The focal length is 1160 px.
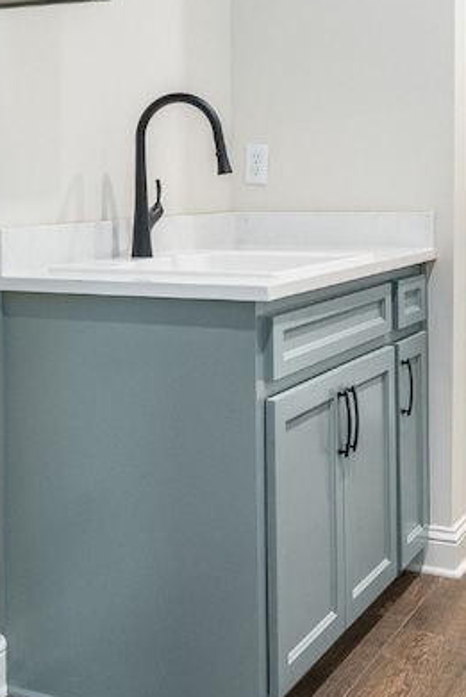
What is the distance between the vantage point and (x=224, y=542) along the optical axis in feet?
7.28

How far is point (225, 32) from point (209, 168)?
42 cm

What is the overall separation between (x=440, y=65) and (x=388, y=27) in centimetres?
19

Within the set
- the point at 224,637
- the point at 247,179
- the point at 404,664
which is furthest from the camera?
the point at 247,179

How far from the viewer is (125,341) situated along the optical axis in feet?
7.41

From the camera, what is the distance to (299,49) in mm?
3281

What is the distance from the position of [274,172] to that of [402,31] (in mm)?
550

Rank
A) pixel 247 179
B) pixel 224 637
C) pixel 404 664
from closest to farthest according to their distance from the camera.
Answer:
pixel 224 637 < pixel 404 664 < pixel 247 179

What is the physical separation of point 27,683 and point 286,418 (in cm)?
78

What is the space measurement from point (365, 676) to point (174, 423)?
78cm

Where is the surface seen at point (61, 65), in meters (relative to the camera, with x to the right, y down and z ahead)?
(-0.38, -0.63, 2.53)

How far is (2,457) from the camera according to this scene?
243 centimetres

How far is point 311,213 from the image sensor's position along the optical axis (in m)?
3.31

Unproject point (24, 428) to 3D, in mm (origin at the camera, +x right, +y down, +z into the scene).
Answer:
(-426, 159, 2397)

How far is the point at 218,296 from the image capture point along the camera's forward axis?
2.14 metres

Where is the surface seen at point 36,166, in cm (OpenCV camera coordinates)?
(-43, -39, 247)

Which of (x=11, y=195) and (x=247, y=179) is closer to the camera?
(x=11, y=195)

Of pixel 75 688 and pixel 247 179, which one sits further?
pixel 247 179

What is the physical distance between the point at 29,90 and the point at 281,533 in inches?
41.3

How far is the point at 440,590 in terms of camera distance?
315 centimetres

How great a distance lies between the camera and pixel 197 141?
3181 millimetres

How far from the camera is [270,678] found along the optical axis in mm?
2256
